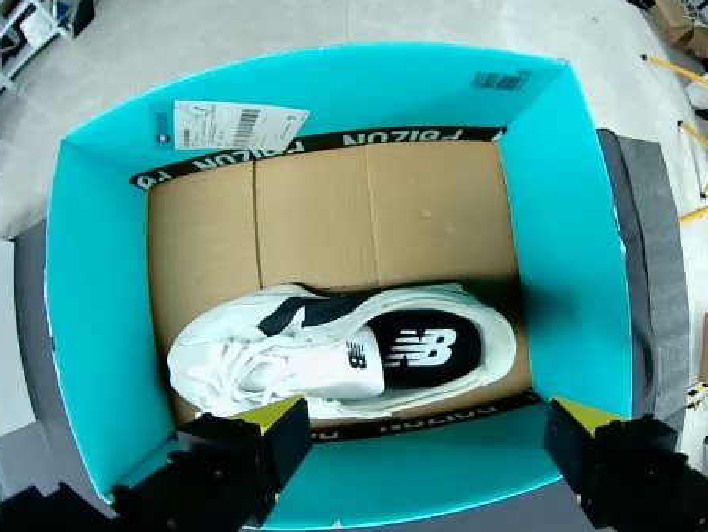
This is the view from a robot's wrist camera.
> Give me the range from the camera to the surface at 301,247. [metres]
0.315 m
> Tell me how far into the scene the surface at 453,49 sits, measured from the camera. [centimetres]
17.1 cm
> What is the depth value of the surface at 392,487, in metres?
0.180 m
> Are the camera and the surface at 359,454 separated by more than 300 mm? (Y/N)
N
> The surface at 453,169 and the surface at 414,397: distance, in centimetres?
22.1 cm
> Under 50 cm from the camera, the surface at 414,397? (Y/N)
Y
